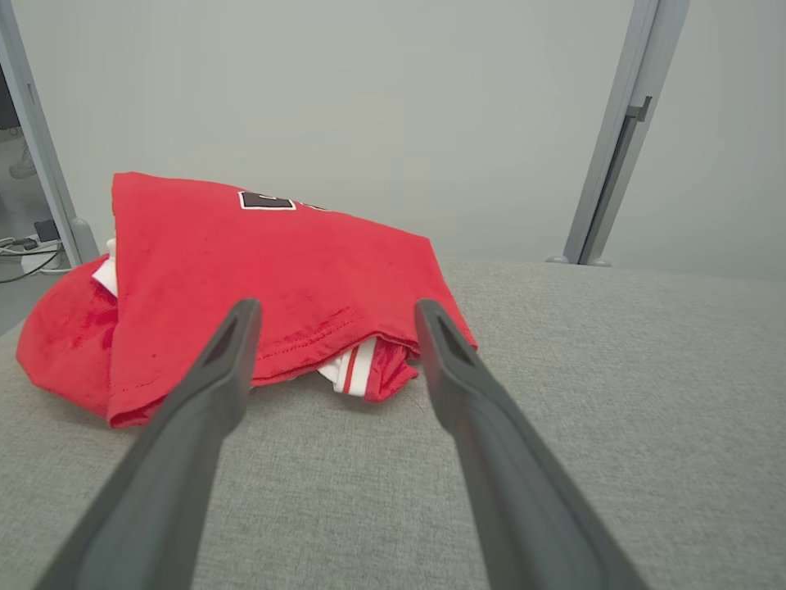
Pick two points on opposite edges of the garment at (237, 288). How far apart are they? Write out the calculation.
Actual size ≈ 28.2 cm
Edge pixels: (35, 308), (439, 269)
Apparent size = sqrt((439 - 35)^2 + (308 - 269)^2) = 406 px
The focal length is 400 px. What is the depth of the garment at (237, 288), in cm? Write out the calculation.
Depth = focal length * actual size / apparent size = 400 * 28.2 / 406 = 27.8 cm
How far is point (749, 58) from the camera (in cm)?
50.8
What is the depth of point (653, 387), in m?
0.249
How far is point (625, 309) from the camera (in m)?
0.329
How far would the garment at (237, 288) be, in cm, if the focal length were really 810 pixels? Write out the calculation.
Depth = focal length * actual size / apparent size = 810 * 28.2 / 406 = 56.3 cm
